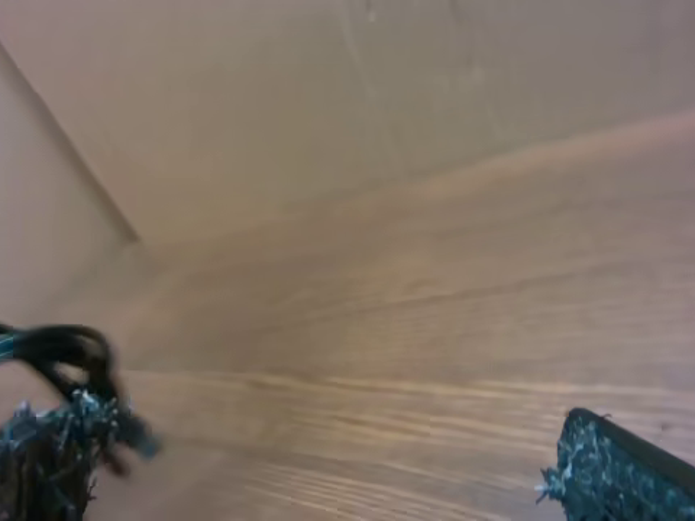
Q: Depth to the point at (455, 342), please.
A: 373 millimeters
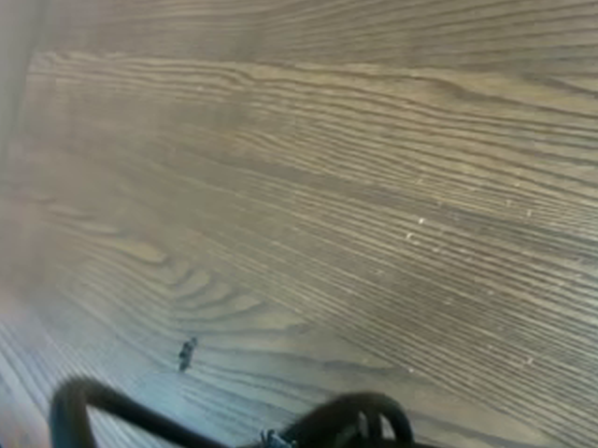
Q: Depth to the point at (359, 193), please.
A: 364 millimeters
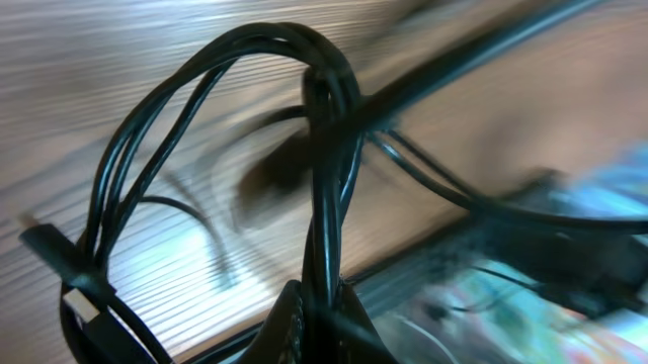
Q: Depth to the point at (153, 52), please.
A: 194 millimeters
